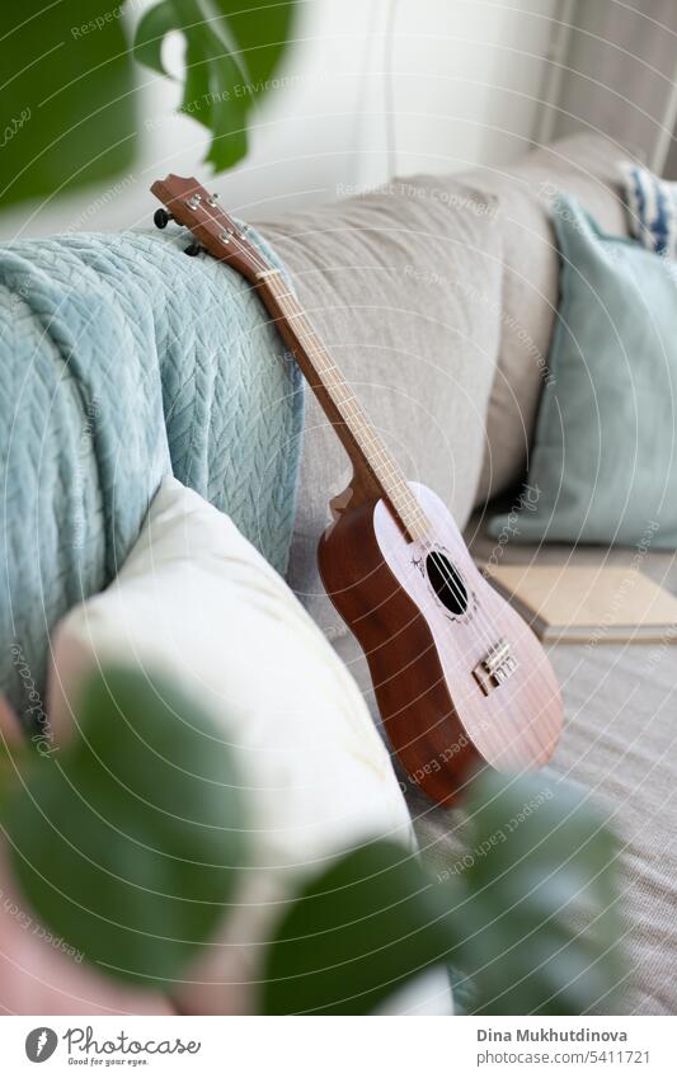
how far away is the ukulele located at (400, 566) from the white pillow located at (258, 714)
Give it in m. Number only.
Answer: 0.30
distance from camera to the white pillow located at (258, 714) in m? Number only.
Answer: 0.96
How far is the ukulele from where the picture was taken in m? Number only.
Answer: 1.23
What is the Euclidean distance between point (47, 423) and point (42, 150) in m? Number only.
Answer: 0.42
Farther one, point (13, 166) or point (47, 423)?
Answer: point (13, 166)
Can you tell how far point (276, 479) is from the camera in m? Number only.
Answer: 1.31
